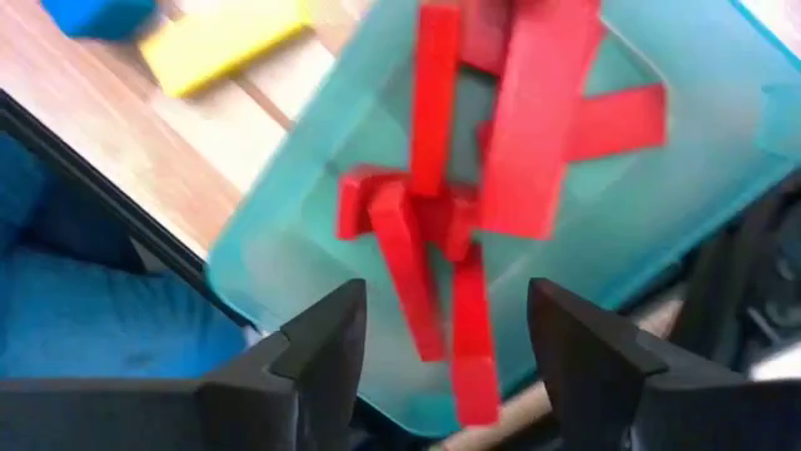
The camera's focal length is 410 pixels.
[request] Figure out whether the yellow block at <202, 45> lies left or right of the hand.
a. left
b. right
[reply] a
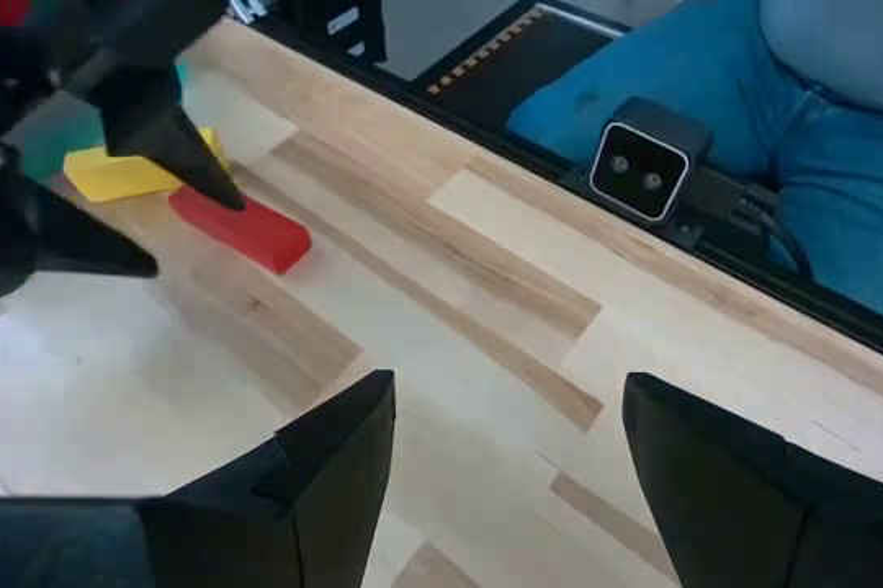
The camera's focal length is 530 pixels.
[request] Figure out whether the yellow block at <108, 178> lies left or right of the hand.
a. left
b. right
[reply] a
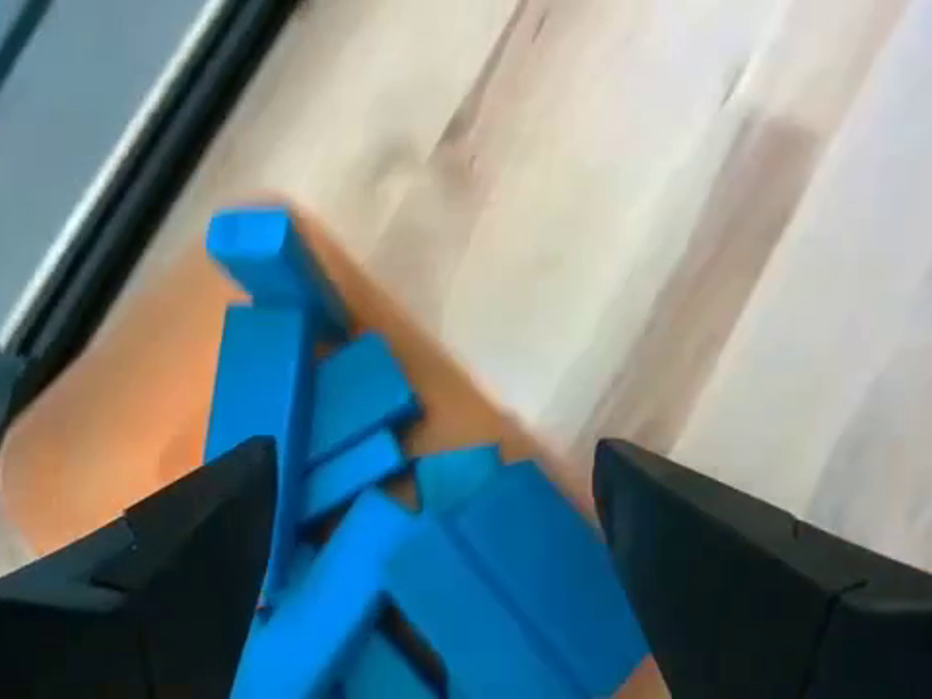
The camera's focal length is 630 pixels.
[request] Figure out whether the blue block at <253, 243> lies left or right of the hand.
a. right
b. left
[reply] b
